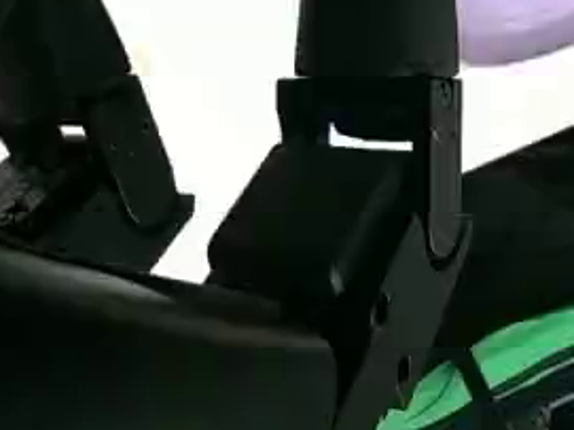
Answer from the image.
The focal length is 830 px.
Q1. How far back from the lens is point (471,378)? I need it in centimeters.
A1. 94.8 cm

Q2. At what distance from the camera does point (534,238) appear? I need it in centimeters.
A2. 99.1 cm

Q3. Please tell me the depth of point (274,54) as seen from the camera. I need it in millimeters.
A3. 380 mm

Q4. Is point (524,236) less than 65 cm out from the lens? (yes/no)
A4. no

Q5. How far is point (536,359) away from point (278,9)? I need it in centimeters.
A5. 86.3 cm

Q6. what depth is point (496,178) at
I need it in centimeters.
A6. 101.0 cm

